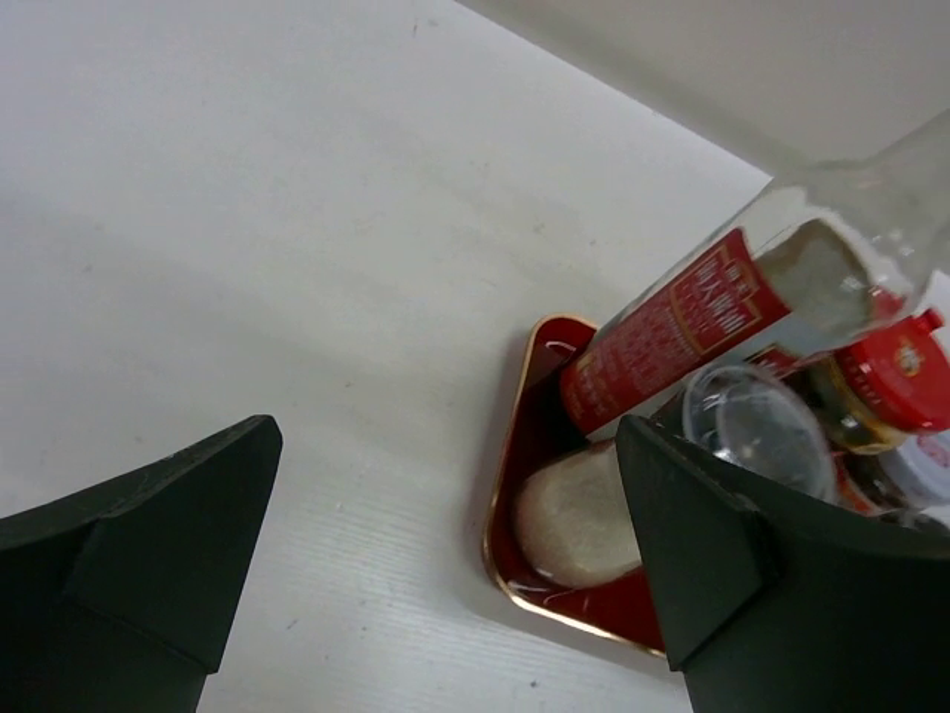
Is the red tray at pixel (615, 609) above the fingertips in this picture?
No.
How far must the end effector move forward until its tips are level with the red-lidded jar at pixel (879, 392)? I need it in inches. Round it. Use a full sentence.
Measured along the approach axis, the fingertips are short of the red-lidded jar at pixel (879, 392) by 2 inches.
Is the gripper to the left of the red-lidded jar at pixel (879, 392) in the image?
Yes.
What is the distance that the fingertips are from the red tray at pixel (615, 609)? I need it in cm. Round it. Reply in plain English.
Straight-line range from the fingertips to the red tray at pixel (615, 609): 19 centimeters.
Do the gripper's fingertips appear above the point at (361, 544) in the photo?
Yes.
